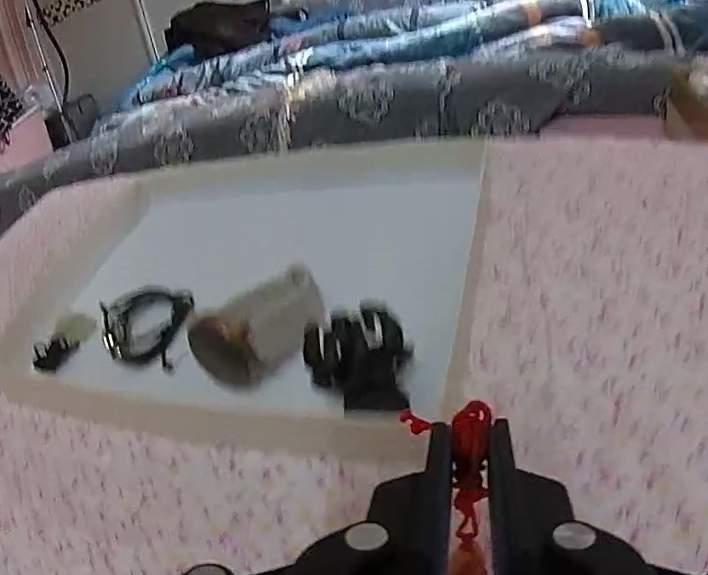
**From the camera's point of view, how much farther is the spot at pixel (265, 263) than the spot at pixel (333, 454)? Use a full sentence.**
Subtracting the depth of the spot at pixel (333, 454) from that of the spot at pixel (265, 263) gives 13.7 cm.

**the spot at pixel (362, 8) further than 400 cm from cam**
No.

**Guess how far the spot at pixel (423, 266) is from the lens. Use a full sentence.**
The range from the camera to the spot at pixel (423, 266) is 32.0 cm.

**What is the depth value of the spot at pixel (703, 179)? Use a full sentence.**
In this image, the depth of the spot at pixel (703, 179) is roughly 32.1 cm.

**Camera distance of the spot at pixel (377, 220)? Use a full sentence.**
From the viewpoint of this photo, the spot at pixel (377, 220) is 37.1 cm away.

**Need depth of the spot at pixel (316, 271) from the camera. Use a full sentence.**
Relative to the camera, the spot at pixel (316, 271) sits at a depth of 34.2 cm.

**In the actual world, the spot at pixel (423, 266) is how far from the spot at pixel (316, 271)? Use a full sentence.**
The real-world distance between the spot at pixel (423, 266) and the spot at pixel (316, 271) is approximately 7.1 cm.

